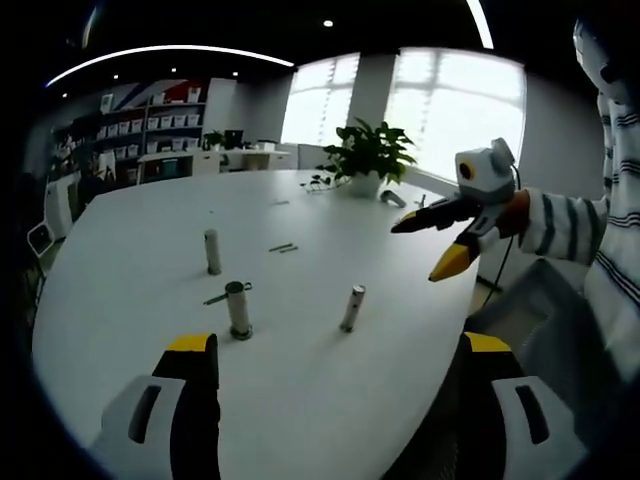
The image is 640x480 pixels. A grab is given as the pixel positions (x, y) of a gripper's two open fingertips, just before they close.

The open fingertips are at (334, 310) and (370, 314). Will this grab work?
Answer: Yes

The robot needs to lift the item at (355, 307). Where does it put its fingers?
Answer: [[337, 304], [367, 313]]

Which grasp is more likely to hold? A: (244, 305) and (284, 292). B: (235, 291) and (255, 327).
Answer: B

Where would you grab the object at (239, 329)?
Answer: [[219, 315], [263, 303]]

